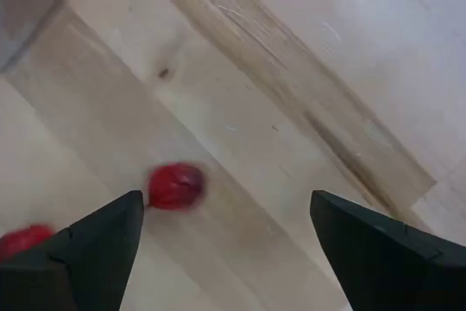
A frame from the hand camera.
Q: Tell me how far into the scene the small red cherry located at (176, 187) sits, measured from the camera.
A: Roughly 11.6 cm
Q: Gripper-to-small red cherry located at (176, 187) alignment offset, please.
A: 2.4 cm to the left, then 0.2 cm up
